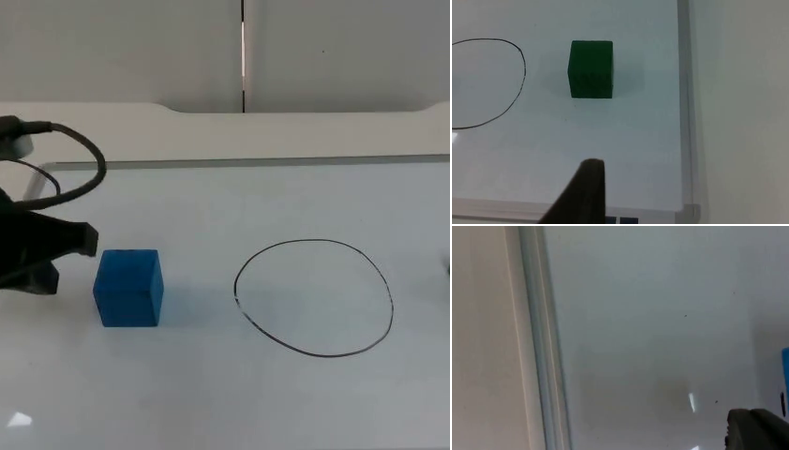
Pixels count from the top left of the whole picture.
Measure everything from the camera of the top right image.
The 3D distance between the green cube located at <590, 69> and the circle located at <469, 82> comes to 0.170 m.
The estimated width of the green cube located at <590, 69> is 0.050 m.
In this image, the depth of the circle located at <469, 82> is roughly 0.497 m.
